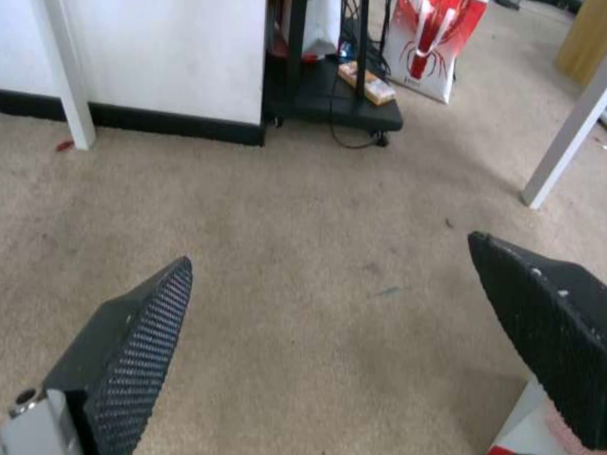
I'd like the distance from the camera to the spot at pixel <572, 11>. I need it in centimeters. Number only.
261.7

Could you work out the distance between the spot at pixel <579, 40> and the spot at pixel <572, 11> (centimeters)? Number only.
133.4

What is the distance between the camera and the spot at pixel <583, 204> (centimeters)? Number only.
100.9

